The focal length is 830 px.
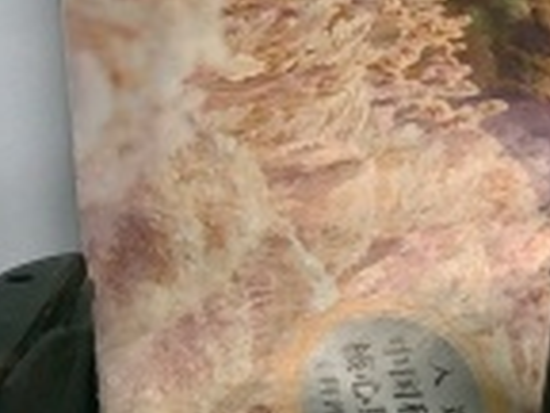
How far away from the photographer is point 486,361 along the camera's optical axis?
0.10 m

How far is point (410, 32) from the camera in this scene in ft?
0.41

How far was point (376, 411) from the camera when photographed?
92mm

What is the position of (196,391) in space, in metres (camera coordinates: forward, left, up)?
(0.091, 0.009, -0.021)

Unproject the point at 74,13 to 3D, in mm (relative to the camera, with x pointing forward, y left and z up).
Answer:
(123, 30, 28)

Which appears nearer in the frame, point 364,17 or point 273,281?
point 273,281

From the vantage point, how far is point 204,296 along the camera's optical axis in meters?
0.10

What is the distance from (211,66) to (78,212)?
28 millimetres

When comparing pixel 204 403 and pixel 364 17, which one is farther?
pixel 364 17

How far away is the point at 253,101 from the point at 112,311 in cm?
3.6

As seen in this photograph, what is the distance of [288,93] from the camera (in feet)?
0.38

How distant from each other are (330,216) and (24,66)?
0.06 m

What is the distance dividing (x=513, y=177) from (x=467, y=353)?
2.7 centimetres

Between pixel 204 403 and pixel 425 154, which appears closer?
pixel 204 403

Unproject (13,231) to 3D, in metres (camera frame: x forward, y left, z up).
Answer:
(0.117, 0.037, -0.004)

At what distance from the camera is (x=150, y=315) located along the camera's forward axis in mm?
95

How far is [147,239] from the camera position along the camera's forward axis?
99mm

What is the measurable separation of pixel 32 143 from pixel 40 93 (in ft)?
0.03

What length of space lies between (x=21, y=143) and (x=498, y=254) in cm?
7.1

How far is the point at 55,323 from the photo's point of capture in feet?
0.27

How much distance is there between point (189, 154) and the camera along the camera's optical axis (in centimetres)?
10.6
